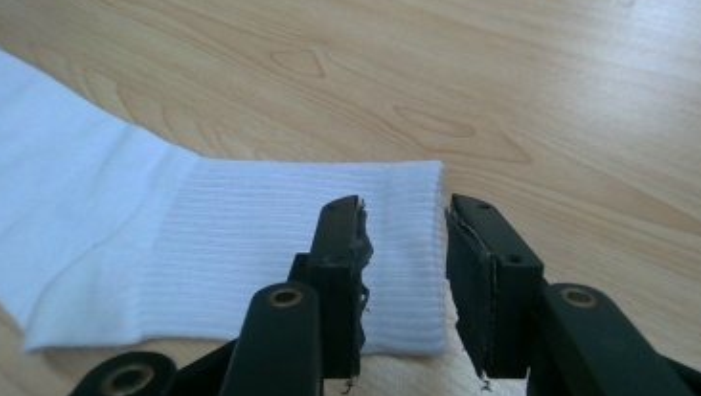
Point x=481, y=349 — depth? (Unit: m)
0.078 m
distance from camera to point x=606, y=56? (Unit: m)
0.189 m
Guess how far point x=698, y=94 is from the lens. (Unit: m)
0.175 m
How far is point x=441, y=46 beyond point x=357, y=230 as seen from the camera? (Unit: m)
0.112 m
camera to point x=539, y=41 distance pls
(Unit: m)
0.197 m
is the camera less than 0.1 m away from point x=460, y=381
Return a boolean.
false
